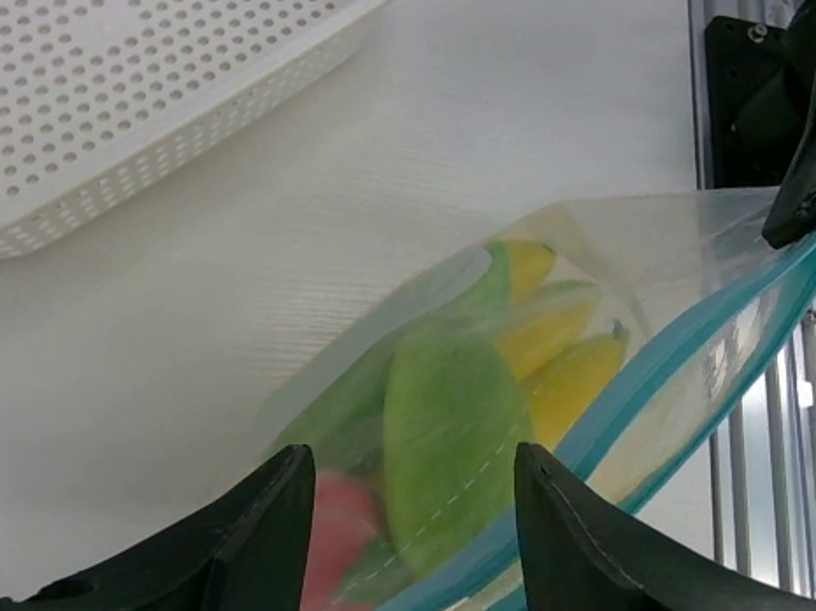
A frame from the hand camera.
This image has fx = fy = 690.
(1) The gripper must shift which way to line up with the white basket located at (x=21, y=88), left or right?
Solution: left
(2) Along the approach direction, how far must the gripper still advance to reach the white basket in centimeters? Digits only.
Solution: 28.8
